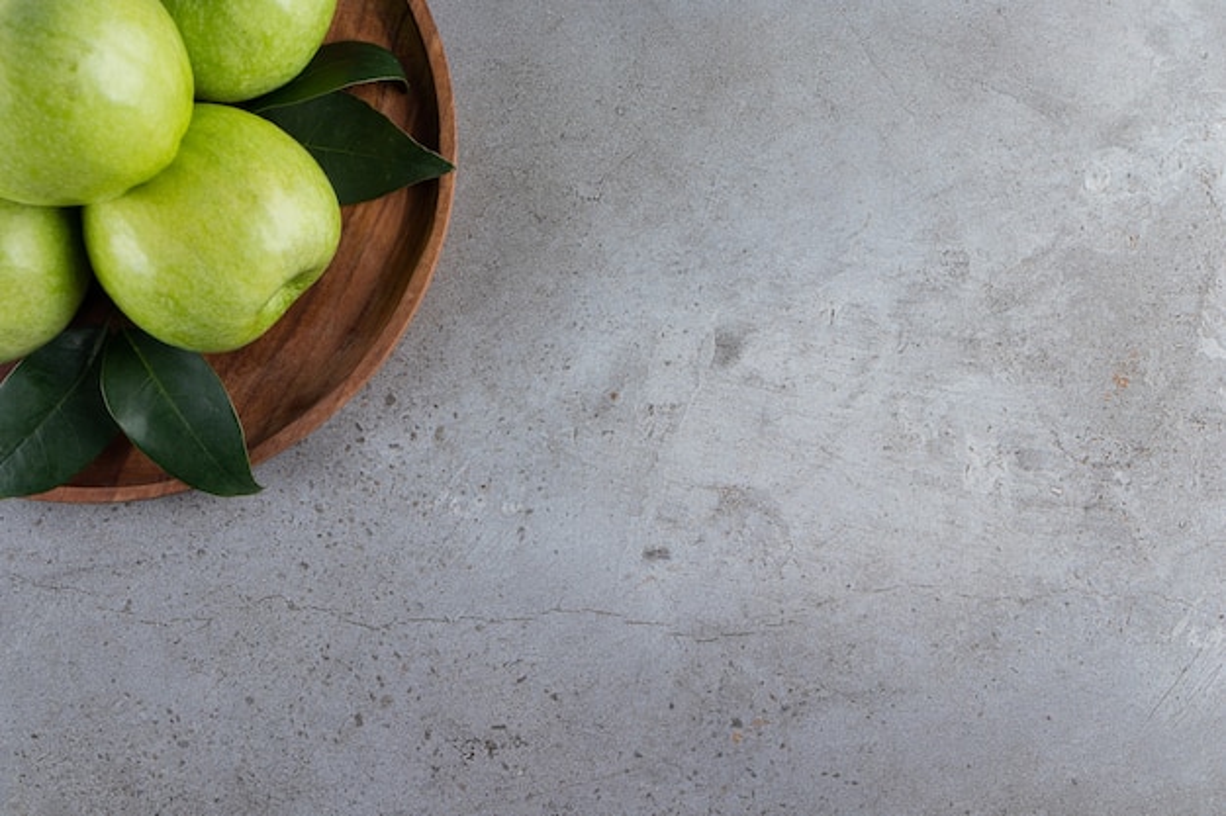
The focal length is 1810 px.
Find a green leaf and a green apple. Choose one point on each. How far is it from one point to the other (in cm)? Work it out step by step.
Green leaf: pixel (357, 145), depth: about 60.1 cm
Green apple: pixel (218, 233), depth: about 55.4 cm
Difference across the image: about 4.9 cm
Depth difference = 60.1 - 55.4 = 4.7 cm
Total distance = sqrt(difference across the image^2 + depth difference^2) = sqrt(4.9^2 + 4.7^2) = 6.8 cm
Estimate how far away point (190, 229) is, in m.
0.552
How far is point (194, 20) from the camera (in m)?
0.553
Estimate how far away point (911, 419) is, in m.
0.684
